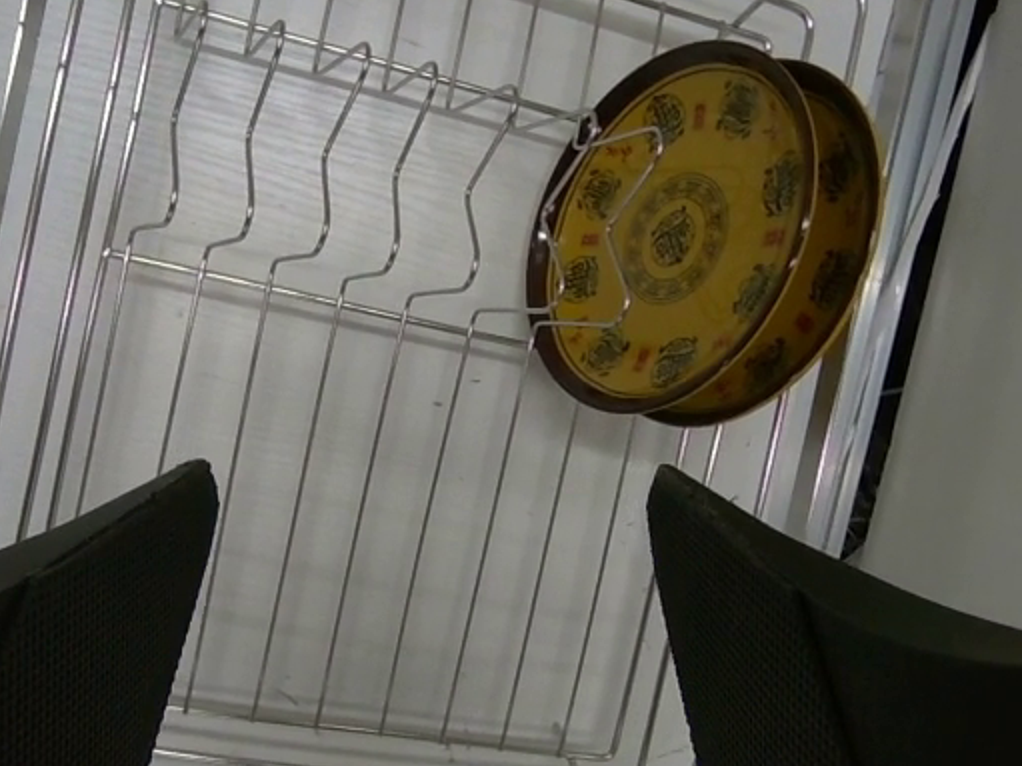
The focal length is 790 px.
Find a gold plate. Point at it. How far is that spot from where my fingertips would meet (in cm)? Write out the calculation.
Where the fingertips would meet: at (429, 481), depth ~ 14.9 cm
Gold plate: at (709, 237), depth ~ 30.6 cm
Forward = object depth - fingertip depth = 30.6 - 14.9 = 15.7 cm
Right of the fingertips ~ 10.3 cm
Down from the fingertips ~ -7.8 cm
Total distance = sqrt(forward**2 + right**2 + down**2) = sqrt(15.7**2 + 10.3**2 + (-7.8)**2) = 20.3 cm
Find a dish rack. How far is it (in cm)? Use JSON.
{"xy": [251, 263], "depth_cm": 36.5}
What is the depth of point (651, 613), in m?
0.416
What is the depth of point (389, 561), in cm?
38.8
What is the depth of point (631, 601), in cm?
41.3
